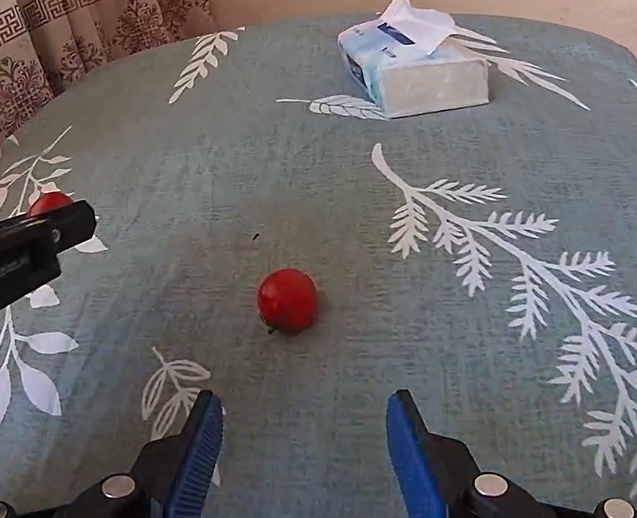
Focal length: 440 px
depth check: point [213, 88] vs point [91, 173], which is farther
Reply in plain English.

Point [213, 88] is the more distant one.

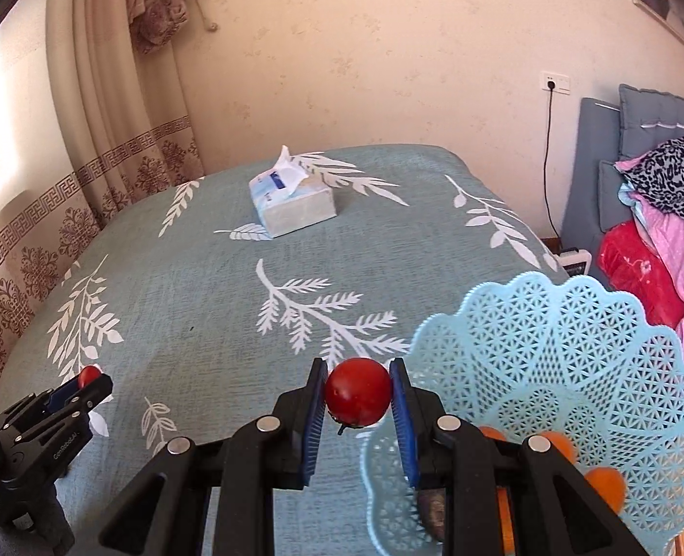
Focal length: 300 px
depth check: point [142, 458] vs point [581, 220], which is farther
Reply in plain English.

Point [581, 220] is the more distant one.

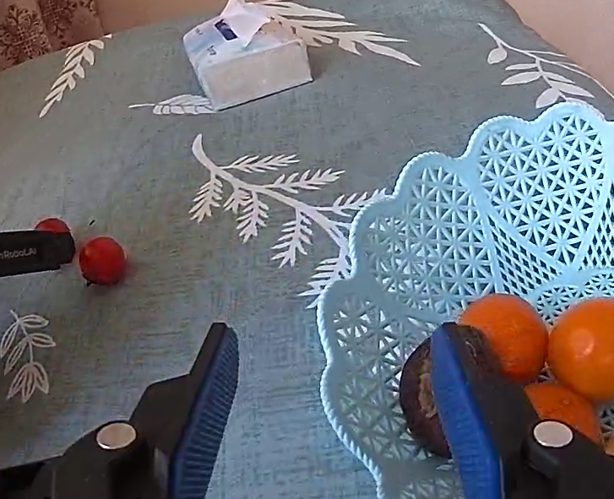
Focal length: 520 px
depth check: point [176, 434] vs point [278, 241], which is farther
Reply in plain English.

Point [278, 241] is the more distant one.

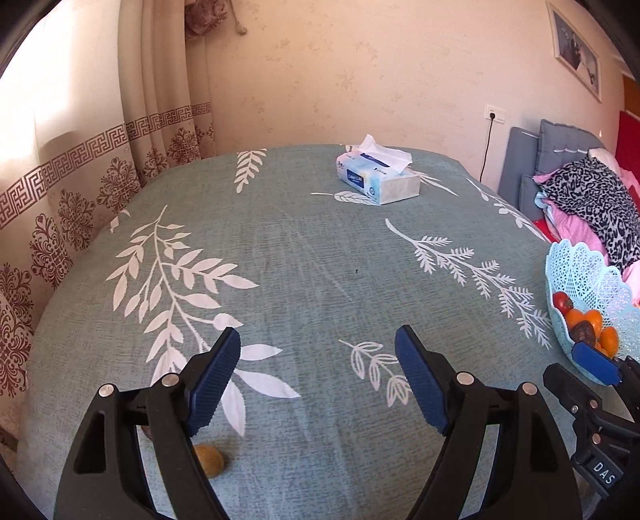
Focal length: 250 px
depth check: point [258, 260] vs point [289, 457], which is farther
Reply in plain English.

Point [258, 260] is the more distant one.

